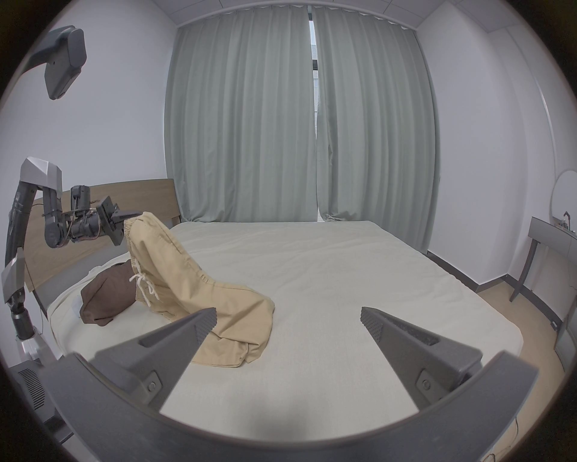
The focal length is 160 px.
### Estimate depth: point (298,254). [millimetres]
811 mm.

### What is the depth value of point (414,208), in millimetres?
1334 mm.

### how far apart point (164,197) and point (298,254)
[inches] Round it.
54 in.

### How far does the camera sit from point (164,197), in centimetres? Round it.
123 cm.

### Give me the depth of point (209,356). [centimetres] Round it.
29 cm.

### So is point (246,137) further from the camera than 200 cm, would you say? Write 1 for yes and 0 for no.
0

